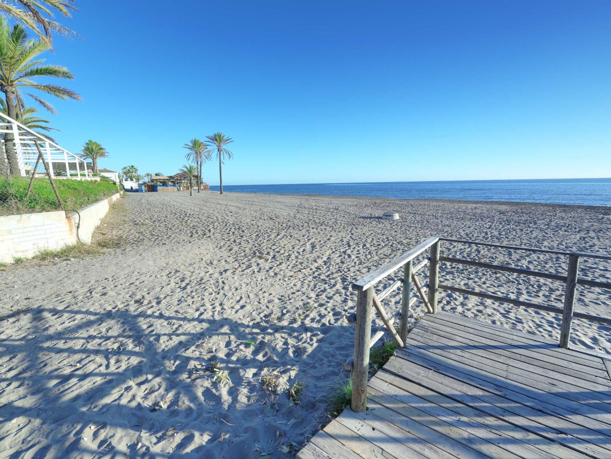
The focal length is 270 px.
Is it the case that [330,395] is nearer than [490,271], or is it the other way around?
[330,395]

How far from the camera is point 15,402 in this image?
2.77 m

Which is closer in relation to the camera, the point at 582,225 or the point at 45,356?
the point at 45,356

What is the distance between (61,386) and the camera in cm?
299

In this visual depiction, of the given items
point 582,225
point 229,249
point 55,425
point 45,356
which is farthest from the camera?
point 582,225

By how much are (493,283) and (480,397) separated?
4451 millimetres

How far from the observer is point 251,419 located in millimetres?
2600

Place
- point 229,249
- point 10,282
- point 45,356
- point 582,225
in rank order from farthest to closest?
point 582,225 → point 229,249 → point 10,282 → point 45,356

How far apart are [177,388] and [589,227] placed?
17.8 metres

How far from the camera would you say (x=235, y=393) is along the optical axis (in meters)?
2.94

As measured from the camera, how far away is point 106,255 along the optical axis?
7902 millimetres

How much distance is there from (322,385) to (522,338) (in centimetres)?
254

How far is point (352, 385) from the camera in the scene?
2.49 metres

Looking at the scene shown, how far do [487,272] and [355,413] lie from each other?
19.9ft

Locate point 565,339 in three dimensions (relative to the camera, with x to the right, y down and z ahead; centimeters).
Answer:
(299, 126, 306)

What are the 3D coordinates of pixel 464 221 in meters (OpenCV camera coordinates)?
(8.71, -0.46, 14.77)

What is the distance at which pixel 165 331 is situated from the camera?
4.09m

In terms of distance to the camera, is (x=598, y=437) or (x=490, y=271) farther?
(x=490, y=271)

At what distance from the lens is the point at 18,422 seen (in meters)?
2.56

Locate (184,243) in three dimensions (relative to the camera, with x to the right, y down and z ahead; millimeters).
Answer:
(-4141, 483, 9457)

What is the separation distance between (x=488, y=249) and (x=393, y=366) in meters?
7.78

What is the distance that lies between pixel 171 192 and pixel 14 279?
43.9m

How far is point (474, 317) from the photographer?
14.5ft
